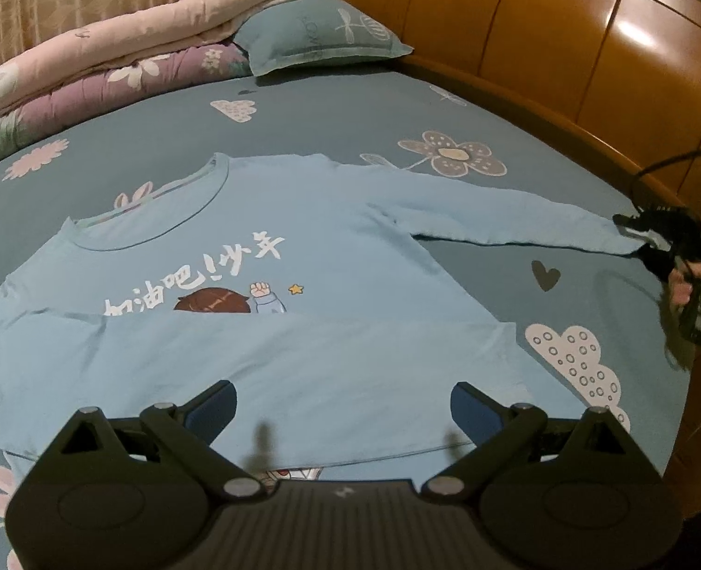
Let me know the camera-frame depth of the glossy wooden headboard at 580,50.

18.4 in

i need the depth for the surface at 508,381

8.7 in

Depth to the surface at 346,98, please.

23.6 in

